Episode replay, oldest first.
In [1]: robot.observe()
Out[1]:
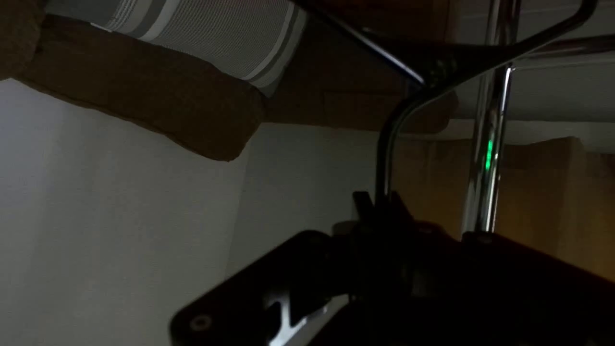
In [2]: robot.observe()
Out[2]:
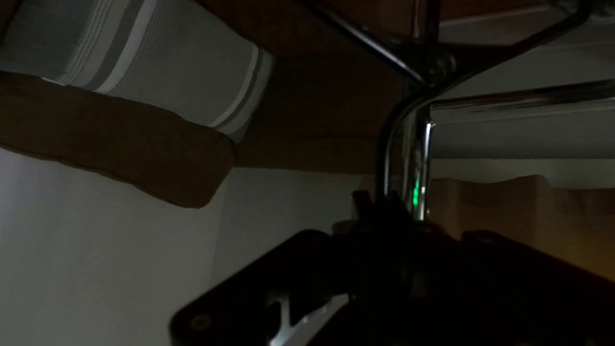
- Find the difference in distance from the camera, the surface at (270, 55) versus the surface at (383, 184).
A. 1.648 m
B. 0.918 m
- B. 0.918 m
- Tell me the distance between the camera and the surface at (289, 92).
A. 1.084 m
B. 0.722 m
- A. 1.084 m
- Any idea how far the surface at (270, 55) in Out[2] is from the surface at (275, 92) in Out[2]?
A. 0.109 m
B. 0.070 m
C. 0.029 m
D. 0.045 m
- A. 0.109 m
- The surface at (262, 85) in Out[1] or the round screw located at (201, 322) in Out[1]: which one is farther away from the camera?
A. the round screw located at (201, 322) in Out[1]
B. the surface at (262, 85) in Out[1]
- B. the surface at (262, 85) in Out[1]
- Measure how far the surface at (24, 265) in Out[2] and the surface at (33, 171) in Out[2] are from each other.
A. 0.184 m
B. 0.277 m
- B. 0.277 m
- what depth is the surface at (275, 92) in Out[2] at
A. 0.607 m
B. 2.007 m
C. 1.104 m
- C. 1.104 m
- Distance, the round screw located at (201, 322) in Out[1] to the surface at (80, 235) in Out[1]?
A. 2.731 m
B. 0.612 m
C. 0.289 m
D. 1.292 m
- D. 1.292 m
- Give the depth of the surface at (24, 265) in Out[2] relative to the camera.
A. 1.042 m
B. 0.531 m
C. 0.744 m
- A. 1.042 m
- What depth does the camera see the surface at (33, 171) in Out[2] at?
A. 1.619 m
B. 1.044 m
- B. 1.044 m
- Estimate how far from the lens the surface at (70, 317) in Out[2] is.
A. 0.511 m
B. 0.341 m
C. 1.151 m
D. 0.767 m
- C. 1.151 m
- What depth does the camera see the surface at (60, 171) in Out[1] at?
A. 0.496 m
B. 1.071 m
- B. 1.071 m
